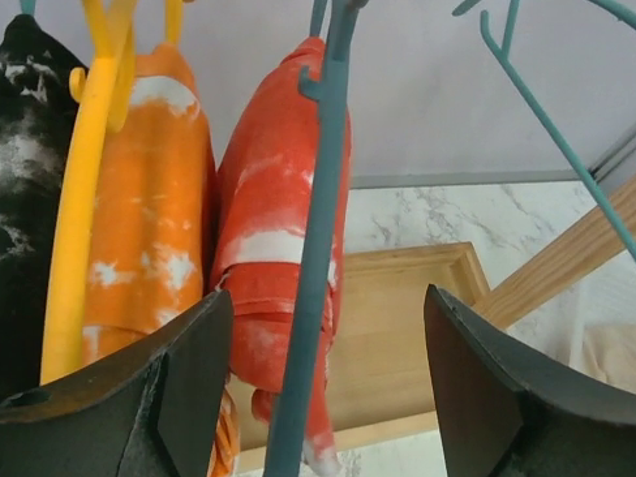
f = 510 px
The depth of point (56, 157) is 10.6 in.
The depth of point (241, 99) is 25.8 in.
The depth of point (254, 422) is 23.5 in.
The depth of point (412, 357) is 27.0 in.
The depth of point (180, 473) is 4.0 in.
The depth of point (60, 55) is 11.8 in.
